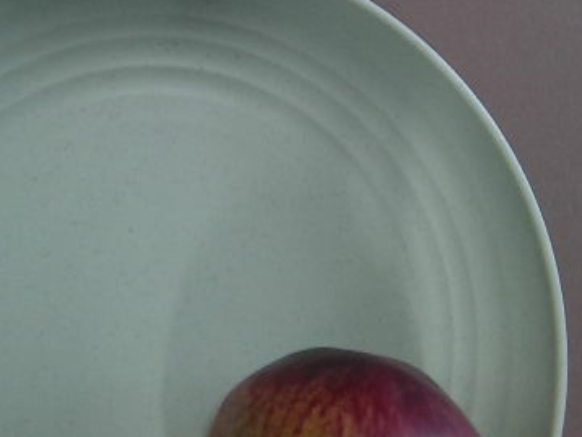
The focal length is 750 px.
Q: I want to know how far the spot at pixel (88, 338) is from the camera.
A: approx. 22.0 cm
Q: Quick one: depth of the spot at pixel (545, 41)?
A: approx. 25.5 cm
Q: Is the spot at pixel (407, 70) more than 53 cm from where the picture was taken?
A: no
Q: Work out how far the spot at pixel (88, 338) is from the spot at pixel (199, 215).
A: approx. 4.9 cm
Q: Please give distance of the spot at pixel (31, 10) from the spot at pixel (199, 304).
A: approx. 9.9 cm
